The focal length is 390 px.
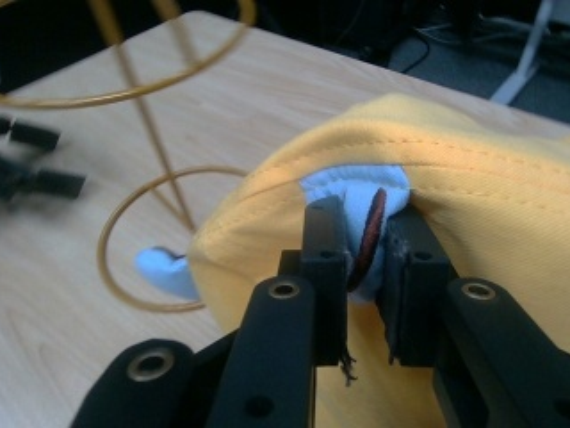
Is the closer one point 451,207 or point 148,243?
point 451,207

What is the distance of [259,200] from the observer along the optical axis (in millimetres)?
127

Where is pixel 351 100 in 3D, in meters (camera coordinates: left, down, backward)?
(-0.082, -0.139, -0.469)

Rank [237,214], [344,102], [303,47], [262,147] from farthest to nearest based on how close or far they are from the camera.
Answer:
[303,47] → [344,102] → [262,147] → [237,214]

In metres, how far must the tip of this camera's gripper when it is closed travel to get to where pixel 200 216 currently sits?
0.27

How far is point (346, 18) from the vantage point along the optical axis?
64.92 inches

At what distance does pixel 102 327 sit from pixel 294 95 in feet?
1.09

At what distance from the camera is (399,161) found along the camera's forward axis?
9.9cm

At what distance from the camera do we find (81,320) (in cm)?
30.5

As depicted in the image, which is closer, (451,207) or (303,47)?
(451,207)

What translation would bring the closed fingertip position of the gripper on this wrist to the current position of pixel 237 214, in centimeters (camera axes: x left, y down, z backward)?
(3.5, -0.6, -2.2)

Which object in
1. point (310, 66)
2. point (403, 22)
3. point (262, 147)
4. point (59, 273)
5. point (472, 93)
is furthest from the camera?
point (403, 22)

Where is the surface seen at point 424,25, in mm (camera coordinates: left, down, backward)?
(-700, -942, -1874)

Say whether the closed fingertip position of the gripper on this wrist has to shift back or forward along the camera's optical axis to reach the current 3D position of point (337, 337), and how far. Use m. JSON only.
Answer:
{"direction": "back", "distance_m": 0.031}

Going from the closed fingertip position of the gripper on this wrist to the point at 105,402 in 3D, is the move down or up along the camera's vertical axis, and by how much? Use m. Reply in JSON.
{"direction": "down", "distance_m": 0.018}

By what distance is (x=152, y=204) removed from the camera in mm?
380

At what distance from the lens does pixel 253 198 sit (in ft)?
0.42

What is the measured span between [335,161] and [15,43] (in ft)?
2.93

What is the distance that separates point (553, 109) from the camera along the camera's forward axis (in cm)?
137.2

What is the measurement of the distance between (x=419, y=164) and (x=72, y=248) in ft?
1.11

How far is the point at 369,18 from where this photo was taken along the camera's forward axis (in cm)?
164.1

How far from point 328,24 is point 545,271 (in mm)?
1803

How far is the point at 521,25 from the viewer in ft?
5.95

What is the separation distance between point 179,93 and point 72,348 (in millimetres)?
331

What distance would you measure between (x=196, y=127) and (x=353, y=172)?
38.0 centimetres

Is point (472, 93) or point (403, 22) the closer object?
point (472, 93)

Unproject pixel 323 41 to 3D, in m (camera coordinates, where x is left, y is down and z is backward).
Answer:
(-0.176, -0.781, -1.744)
